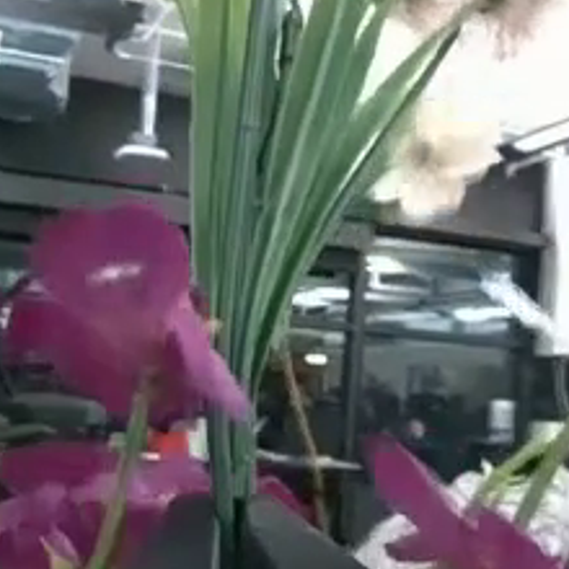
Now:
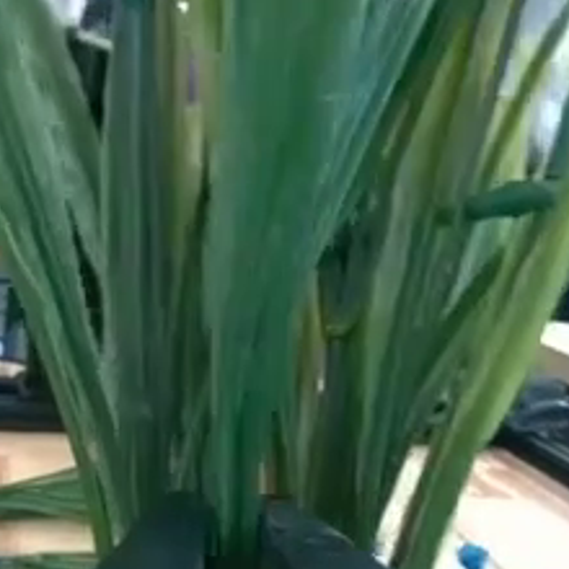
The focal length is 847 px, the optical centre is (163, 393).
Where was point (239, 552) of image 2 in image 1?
moved
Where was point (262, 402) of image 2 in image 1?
moved
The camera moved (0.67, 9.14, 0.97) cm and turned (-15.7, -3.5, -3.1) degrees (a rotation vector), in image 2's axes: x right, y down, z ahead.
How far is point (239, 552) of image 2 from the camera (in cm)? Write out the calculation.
In image 1: it moved, so can't triangulate
Depth ≈ 10.1 cm
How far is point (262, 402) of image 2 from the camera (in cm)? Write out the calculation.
In image 1: it moved, so can't triangulate
Depth ≈ 9.9 cm
